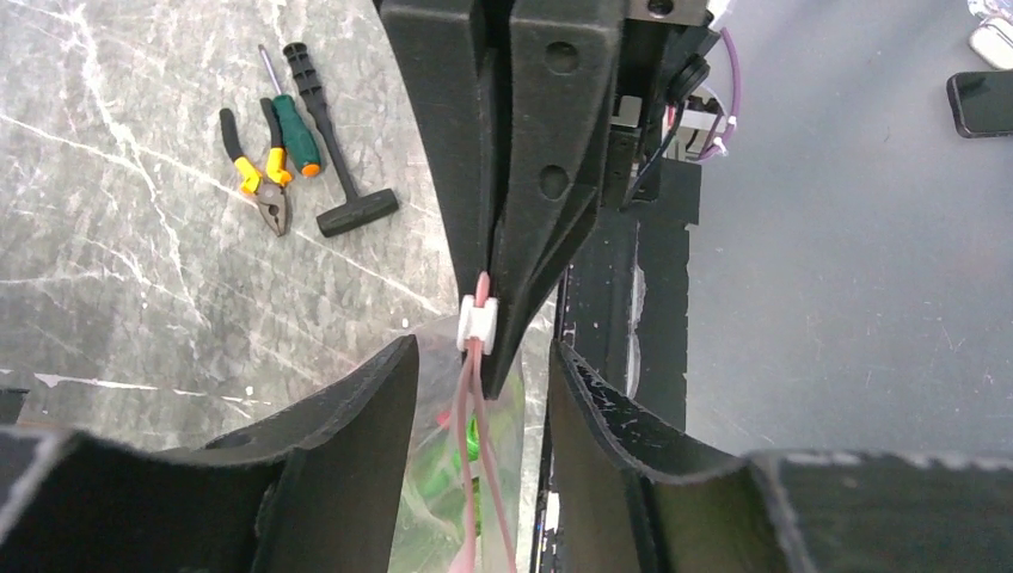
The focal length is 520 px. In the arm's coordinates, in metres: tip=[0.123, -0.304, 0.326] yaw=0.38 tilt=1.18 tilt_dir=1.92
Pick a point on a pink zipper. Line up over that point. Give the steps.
Pink zipper: at (476, 357)
Where the gripper would land: (483, 354)
Offset right in the image ≈ -0.003 m
Offset up in the image ≈ -0.001 m
Image right, in the arm's axes = (cos(yaw), sin(yaw)) = (cos(0.38), sin(0.38)) = (0.929, 0.371)
Image up, in the arm's axes = (-sin(yaw), cos(yaw)) = (-0.371, 0.929)
Move = offset right * image right + offset up * image up = -0.003 * (0.929, 0.371) + (-0.001) * (-0.371, 0.929) = (-0.002, -0.002) m
Target = tip + move = (0.123, -0.304) + (-0.002, -0.002) = (0.121, -0.306) m
Length of the move = sqrt((-0.002)^2 + (-0.002)^2) = 0.003 m
Lined up already (within 0.02 m)? 0.003 < 0.02, so yes
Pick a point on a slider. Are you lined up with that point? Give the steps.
Slider: at (478, 322)
Where the gripper would land: (483, 354)
Offset right in the image ≈ -0.002 m
Offset up in the image ≈ 0.008 m
Image right, in the arm's axes = (cos(yaw), sin(yaw)) = (cos(0.38), sin(0.38)) = (0.929, 0.371)
Image up, in the arm's axes = (-sin(yaw), cos(yaw)) = (-0.371, 0.929)
Move = offset right * image right + offset up * image up = -0.002 * (0.929, 0.371) + 0.008 * (-0.371, 0.929) = (-0.005, 0.007) m
Target = tip + move = (0.123, -0.304) + (-0.005, 0.007) = (0.118, -0.297) m
Length of the move = sqrt((-0.005)^2 + 0.007^2) = 0.009 m
Lined up (within 0.02 m)? 0.009 < 0.02, so yes
